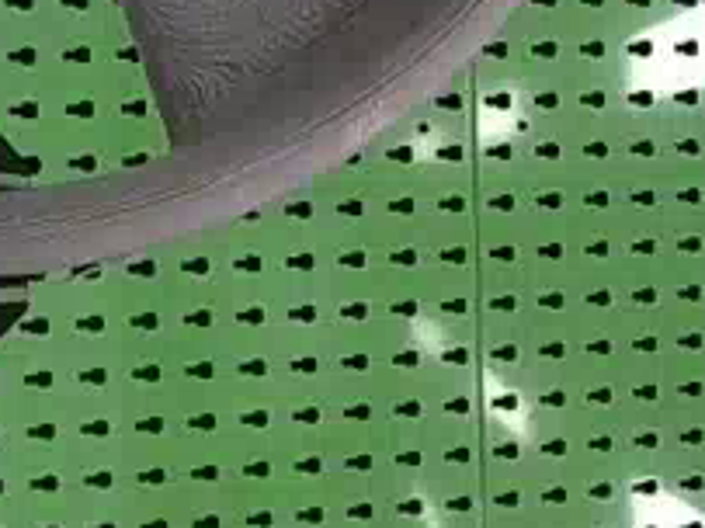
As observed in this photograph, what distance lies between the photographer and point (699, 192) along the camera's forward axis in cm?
76.8

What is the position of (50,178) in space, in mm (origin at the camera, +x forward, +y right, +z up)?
(694, -285, 80)

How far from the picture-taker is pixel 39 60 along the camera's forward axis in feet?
2.190

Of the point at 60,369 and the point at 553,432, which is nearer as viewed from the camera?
the point at 60,369

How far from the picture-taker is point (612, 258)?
2.494 ft

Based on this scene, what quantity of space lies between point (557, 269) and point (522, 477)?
0.692 feet

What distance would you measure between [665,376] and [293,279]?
39.2cm

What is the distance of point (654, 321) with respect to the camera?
77.1 cm

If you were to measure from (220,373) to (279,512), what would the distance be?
147 millimetres

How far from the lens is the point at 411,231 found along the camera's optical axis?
0.729m

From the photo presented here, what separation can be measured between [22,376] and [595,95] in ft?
2.019

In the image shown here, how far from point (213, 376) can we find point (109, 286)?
12.9cm

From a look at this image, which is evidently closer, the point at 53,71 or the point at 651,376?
the point at 53,71

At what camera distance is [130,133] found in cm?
68.4

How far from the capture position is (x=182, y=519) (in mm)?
716

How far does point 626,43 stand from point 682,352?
1.044 ft

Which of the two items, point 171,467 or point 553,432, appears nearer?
point 171,467

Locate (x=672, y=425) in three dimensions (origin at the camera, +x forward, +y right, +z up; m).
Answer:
(0.779, 0.325, -0.164)

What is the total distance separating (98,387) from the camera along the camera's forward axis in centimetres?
69.7

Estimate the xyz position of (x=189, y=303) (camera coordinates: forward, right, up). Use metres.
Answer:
(0.704, -0.154, -0.037)

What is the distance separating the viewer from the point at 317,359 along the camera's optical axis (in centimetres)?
72.4
